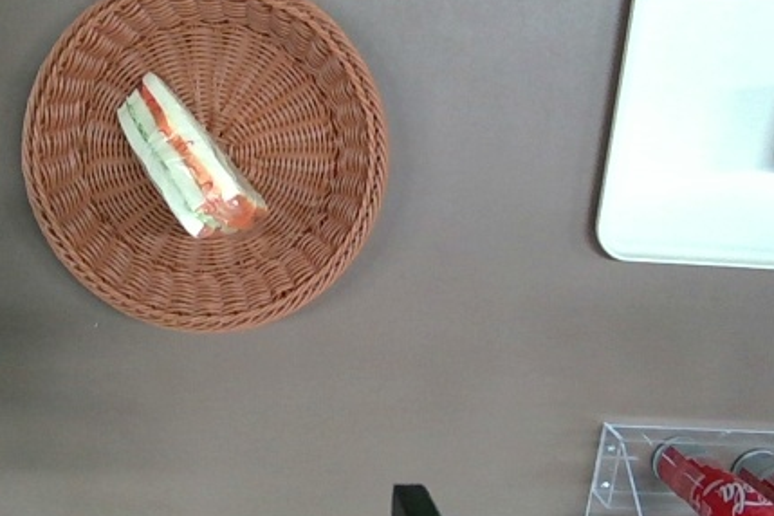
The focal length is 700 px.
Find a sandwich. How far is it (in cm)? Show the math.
Position in the image: (208, 197)
Endpoints: (156, 186), (211, 140)
Size in pixels = √((211 − 156)² + (186 − 140)²) = 72 px
True size ≈ 5.4 cm
Depth = focal length × true size / size in pixels = 700 × 5.4 / 72 = 52.5 cm
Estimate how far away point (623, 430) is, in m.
0.696
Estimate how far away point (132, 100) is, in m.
0.570
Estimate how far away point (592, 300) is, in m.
0.668
